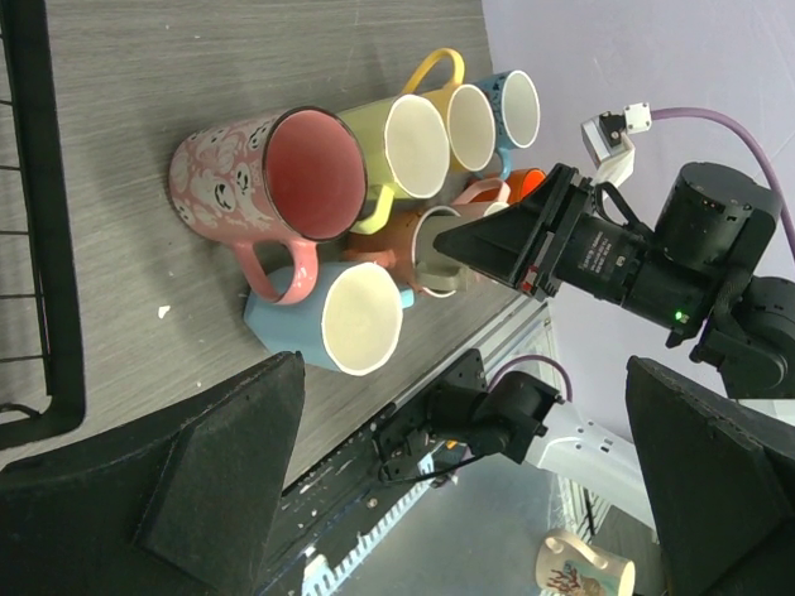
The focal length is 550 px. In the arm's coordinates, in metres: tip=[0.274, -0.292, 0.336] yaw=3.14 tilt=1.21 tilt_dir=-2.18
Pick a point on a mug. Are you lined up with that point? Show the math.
Mug: pixel (266, 176)
Where the gripper would land, going straight down: (66, 330)
Offset right in the image ≈ 0.079 m
Offset up in the image ≈ 0.091 m
Image right, in the arm's axes = (cos(yaw), sin(yaw)) = (cos(3.14), sin(3.14)) = (-1.000, 0.002)
Image up, in the arm's axes = (-sin(yaw), cos(yaw)) = (-0.002, -1.000)
Move = offset right × image right + offset up × image up = 0.079 × (-1.000, 0.002) + 0.091 × (-0.002, -1.000) = (-0.079, -0.091) m
Target = tip + move = (0.274, -0.292) + (-0.079, -0.091) = (0.195, -0.383) m
Length of the move = √((-0.079)² + (-0.091)²) = 0.121 m
Lined up (within 0.02 m)? 0.121 ≥ 0.02, so no
